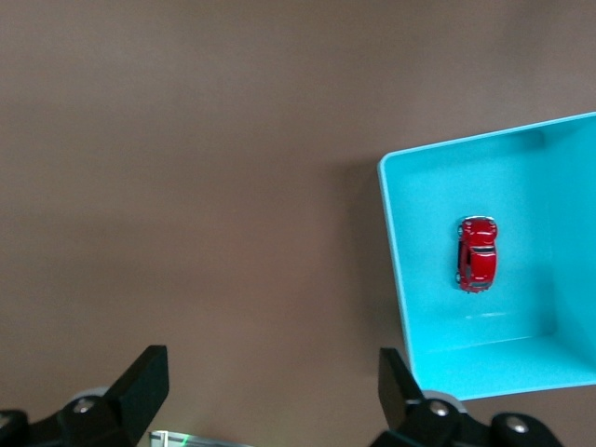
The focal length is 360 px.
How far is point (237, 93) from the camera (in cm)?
48.9
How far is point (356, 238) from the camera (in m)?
0.519
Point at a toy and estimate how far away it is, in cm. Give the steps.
Position in the image: (477, 253)
Opposite edges: (475, 292), (478, 216)
Span in the image = √((478 - 475)² + (292 - 216)²) = 76 px
True span ≈ 10.5 cm
Distance from the camera = focal length · true span / span in the image = 360 · 10.5 / 76 = 49.7 cm
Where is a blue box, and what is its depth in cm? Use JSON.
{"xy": [520, 335], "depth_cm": 52.9}
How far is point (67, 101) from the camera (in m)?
0.505
